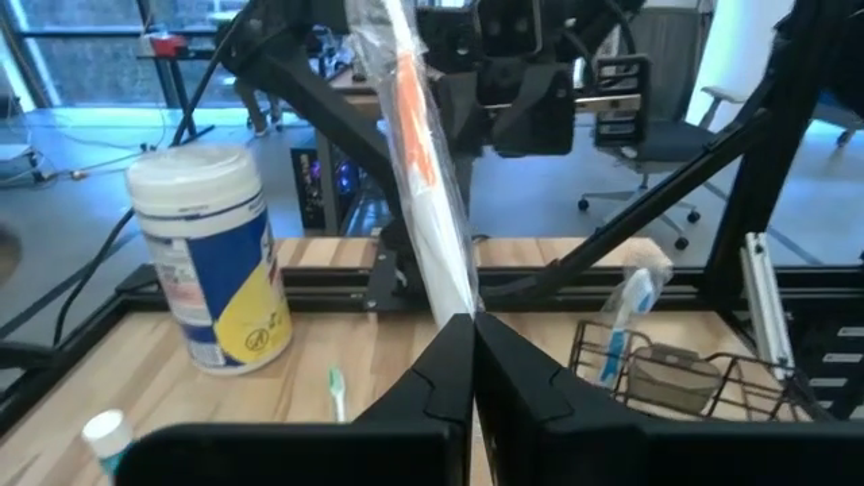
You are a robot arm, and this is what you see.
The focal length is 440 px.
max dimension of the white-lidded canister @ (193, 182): 8.9 inches
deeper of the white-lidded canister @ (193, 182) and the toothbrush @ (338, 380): the toothbrush
